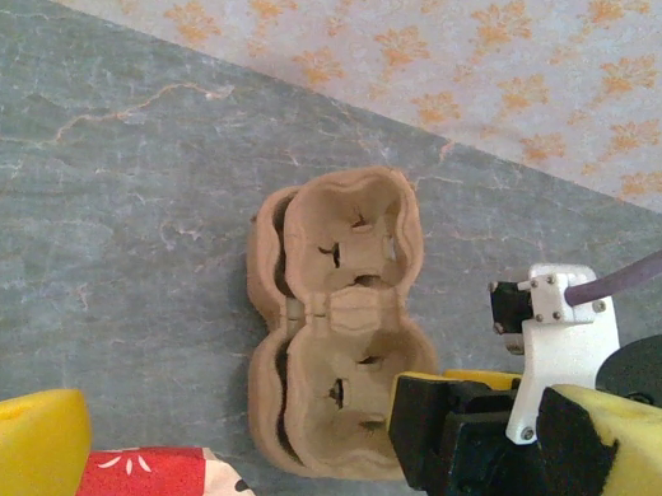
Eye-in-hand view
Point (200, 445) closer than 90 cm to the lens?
Yes.
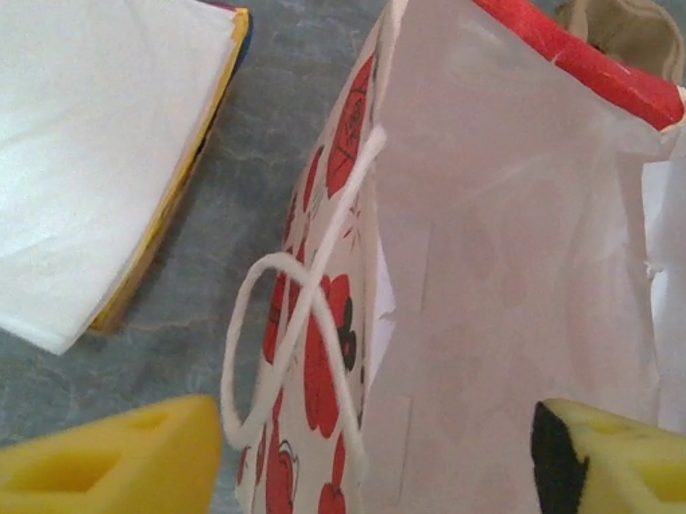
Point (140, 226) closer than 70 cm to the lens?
Yes.
